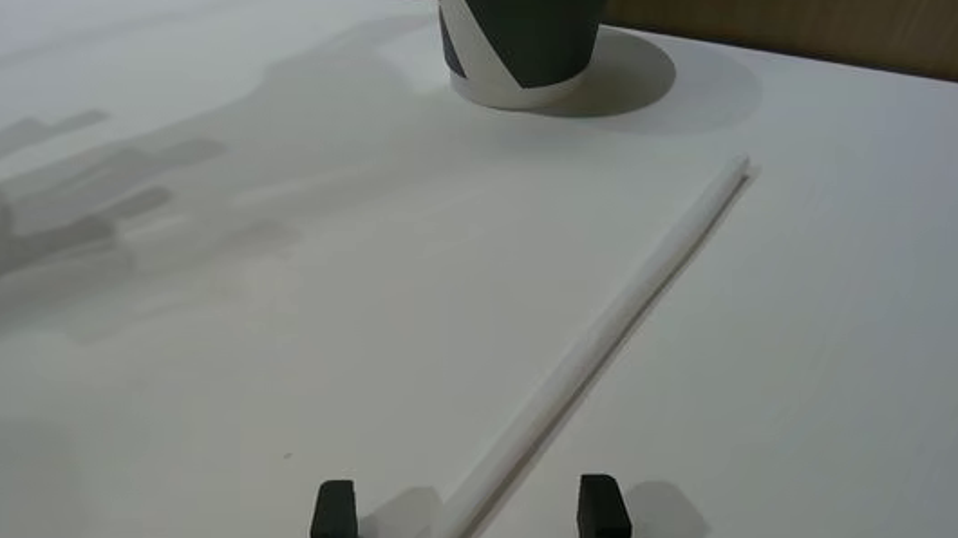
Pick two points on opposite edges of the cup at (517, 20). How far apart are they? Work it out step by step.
Actual span ≈ 6.5 cm
Edge pixels: (441, 20), (599, 20)
Span in pixels = 599 - 441 = 158 px
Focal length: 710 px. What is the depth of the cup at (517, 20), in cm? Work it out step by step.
Depth = focal length · actual span / span in pixels = 710 · 6.5 / 158 = 29.2 cm
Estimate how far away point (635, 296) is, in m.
0.238
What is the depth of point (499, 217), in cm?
27.1
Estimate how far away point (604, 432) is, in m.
0.203
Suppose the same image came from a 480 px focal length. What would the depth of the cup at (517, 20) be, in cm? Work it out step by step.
Depth = focal length · actual span / span in pixels = 480 · 6.5 / 158 = 19.7 cm
